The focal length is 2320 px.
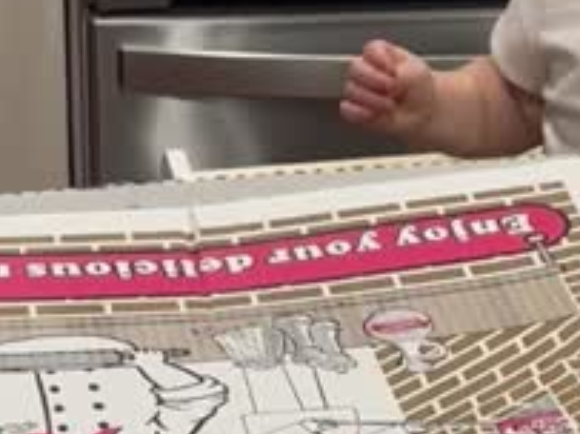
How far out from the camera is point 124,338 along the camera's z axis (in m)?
0.80

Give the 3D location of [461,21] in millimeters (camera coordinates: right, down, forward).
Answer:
(173, -198, 2344)

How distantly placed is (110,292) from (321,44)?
59.6 inches

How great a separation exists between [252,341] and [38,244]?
11 centimetres

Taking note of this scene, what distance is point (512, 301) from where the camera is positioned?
83 centimetres

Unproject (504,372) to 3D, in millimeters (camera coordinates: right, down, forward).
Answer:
(72, 53, 784)

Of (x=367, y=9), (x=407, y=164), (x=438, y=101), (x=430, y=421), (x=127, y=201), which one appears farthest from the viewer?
(x=367, y=9)

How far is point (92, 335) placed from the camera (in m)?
0.81

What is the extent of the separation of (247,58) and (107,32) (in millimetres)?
146

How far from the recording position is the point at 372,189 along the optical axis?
0.90 m

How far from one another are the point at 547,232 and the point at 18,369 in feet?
0.69

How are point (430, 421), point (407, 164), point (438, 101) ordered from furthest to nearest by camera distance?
point (438, 101) → point (407, 164) → point (430, 421)

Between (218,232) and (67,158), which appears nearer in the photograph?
(218,232)

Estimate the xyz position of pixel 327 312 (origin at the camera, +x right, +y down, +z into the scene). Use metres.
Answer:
(0.01, 0.03, 0.82)

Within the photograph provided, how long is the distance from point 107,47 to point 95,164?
0.45 ft

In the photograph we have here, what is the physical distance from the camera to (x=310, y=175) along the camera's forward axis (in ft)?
3.27

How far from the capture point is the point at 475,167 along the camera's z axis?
3.05ft

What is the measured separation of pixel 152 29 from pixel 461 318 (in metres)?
1.53

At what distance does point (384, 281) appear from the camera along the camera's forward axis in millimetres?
840

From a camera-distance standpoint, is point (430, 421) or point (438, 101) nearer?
point (430, 421)

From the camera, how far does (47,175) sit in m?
2.48

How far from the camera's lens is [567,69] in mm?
1430

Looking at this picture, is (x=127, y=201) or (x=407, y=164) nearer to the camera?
(x=127, y=201)
